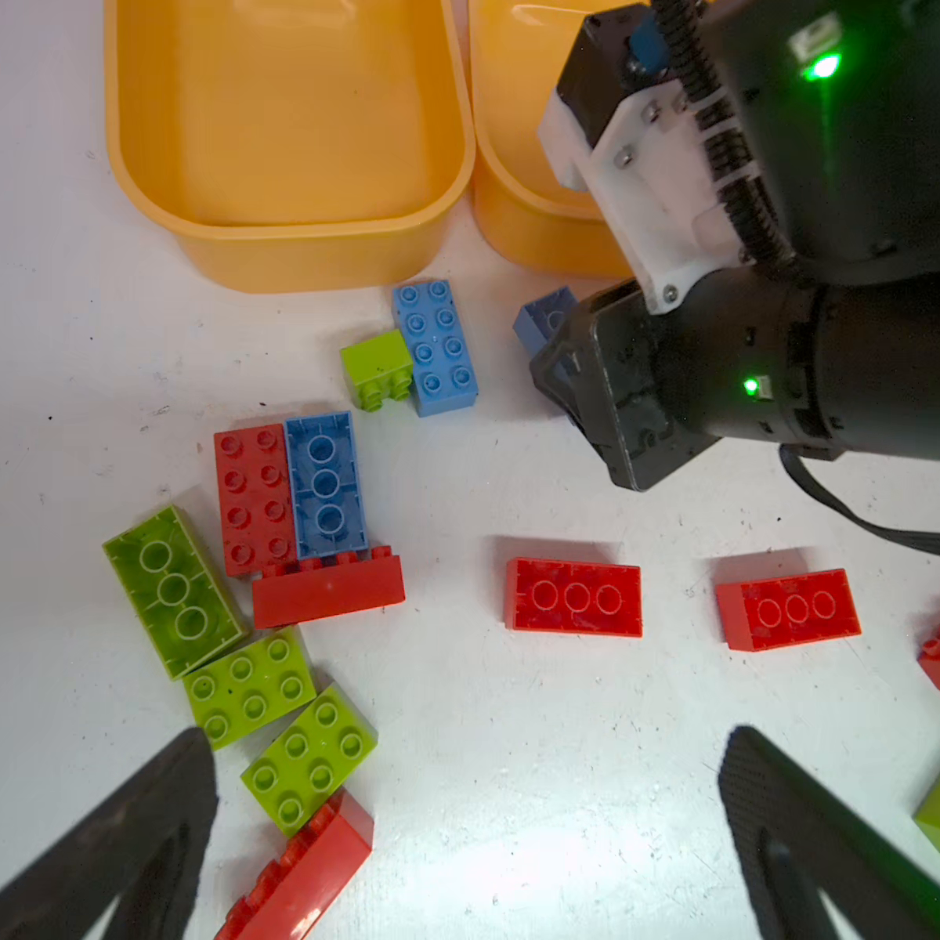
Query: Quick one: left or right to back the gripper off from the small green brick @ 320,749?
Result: right
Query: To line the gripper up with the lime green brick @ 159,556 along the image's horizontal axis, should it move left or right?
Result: left
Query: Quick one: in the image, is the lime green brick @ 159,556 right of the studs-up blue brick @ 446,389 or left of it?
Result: left
